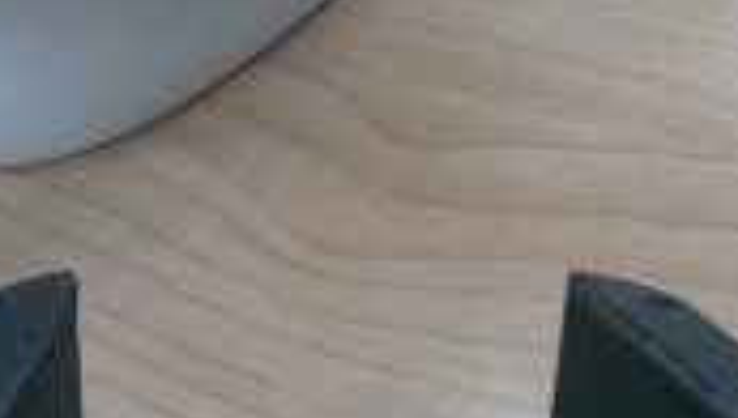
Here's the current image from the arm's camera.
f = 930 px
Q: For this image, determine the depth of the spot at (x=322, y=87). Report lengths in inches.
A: Around 6.8 in
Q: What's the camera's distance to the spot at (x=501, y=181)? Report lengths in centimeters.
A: Around 15.3 cm
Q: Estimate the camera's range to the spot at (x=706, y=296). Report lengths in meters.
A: Around 0.137 m
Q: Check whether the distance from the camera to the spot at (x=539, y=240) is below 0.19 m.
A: Yes
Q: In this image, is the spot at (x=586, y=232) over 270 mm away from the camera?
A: No
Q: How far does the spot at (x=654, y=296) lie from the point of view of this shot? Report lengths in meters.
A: Around 0.094 m
